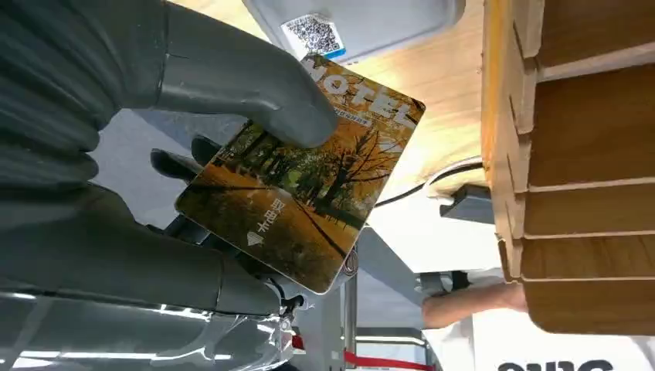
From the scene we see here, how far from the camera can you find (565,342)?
0.67m
